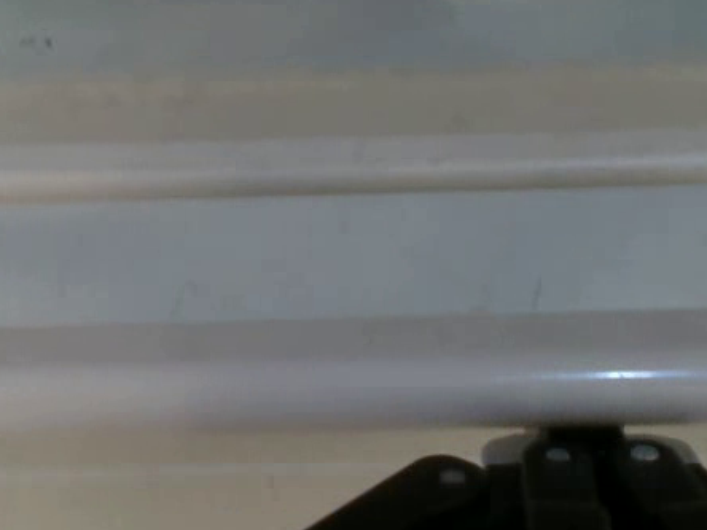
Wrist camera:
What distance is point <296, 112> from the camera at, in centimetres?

34.1 cm.

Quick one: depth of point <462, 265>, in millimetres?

319 mm.

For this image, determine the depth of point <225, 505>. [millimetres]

295 mm.

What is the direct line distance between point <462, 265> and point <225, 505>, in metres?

0.107 m.

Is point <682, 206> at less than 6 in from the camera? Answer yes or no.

No.

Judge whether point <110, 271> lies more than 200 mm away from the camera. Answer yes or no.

Yes.

